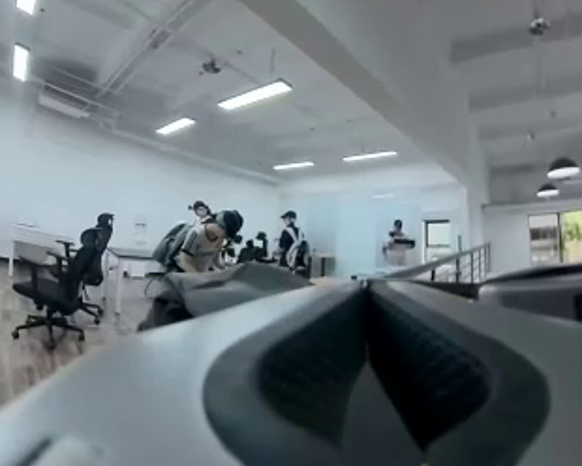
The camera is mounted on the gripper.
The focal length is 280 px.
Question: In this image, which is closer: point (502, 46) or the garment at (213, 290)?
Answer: garment at (213, 290)

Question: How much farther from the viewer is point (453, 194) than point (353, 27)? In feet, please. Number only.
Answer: 14.0

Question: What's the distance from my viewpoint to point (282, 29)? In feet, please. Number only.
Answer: 3.9

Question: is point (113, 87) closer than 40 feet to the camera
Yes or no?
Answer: yes

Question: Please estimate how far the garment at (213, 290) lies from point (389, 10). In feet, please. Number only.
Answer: 7.6

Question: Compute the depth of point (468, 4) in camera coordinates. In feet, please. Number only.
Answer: 7.1

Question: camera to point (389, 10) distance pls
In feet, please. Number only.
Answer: 5.4

